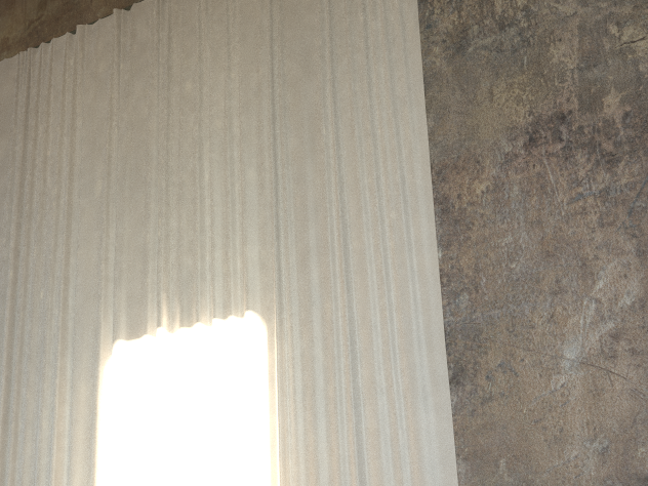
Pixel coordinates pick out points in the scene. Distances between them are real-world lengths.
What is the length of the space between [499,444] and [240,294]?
303 cm

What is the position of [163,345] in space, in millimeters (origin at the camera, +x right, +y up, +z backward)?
(-1628, -1022, -9064)

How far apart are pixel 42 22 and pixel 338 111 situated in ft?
16.4

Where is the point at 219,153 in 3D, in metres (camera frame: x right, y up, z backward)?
(-1.10, 0.92, -9.75)

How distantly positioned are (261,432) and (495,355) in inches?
88.6

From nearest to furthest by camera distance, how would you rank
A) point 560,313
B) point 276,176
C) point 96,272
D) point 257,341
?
1. point 560,313
2. point 257,341
3. point 276,176
4. point 96,272

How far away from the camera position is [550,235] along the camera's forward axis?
7956mm

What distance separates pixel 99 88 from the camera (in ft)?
36.0

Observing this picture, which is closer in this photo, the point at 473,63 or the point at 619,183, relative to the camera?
the point at 619,183

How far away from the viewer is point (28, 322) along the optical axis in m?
10.1

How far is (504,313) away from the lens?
7.85 metres

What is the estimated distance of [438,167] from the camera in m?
8.71

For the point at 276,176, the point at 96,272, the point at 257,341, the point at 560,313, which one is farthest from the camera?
the point at 96,272

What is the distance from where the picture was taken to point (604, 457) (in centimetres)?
700

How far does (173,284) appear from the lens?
30.9 ft

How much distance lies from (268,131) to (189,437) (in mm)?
3246

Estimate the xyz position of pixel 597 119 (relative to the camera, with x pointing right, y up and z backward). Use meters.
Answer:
(2.35, 1.03, -8.20)

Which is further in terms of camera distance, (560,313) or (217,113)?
(217,113)

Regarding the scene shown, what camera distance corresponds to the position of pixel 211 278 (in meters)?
9.15

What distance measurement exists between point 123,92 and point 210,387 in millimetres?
3876

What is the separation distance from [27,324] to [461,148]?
517cm

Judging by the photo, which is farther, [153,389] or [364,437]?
[153,389]

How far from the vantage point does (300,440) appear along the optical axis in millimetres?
8022
